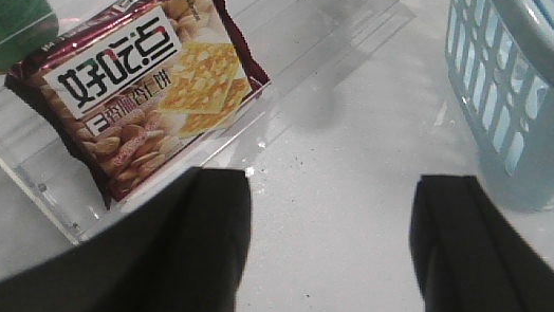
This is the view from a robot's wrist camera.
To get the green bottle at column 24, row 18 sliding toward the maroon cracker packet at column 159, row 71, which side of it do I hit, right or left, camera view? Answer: left
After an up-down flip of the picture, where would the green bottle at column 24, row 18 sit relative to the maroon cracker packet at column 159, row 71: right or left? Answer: left
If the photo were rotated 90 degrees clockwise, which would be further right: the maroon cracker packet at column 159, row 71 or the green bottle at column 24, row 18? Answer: the green bottle
